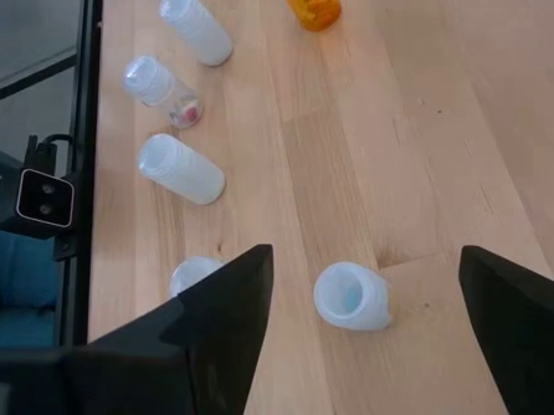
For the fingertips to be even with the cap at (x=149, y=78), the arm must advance 8.4 in.
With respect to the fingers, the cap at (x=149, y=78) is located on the left.
